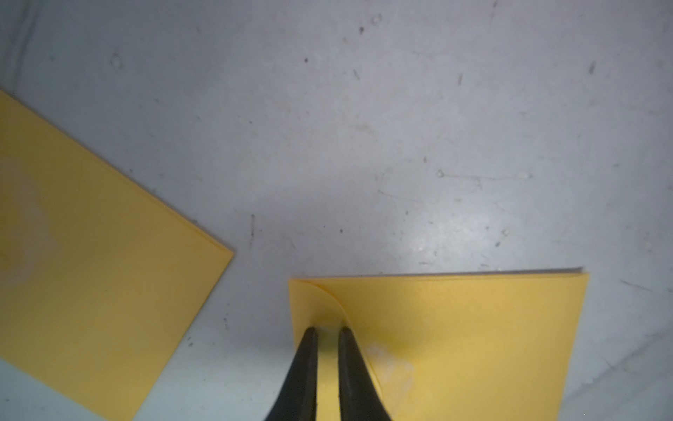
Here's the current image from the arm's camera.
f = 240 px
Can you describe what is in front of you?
I see a pale grey surface with small dark marks and scratches. Two flat yellow items with straight edges lie on it, one at the left and one at the lower right, both cut off by the edge of the view. My dark gripper fingers reach in from the bottom, over the one at the lower right.
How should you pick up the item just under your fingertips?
Pinch it gently by its raised fold or an edge, so it isn't creased further or torn.
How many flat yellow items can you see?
Two
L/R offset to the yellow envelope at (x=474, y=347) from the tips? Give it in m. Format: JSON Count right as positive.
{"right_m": 0.058}
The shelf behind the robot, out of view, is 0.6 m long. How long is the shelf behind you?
0.6 m
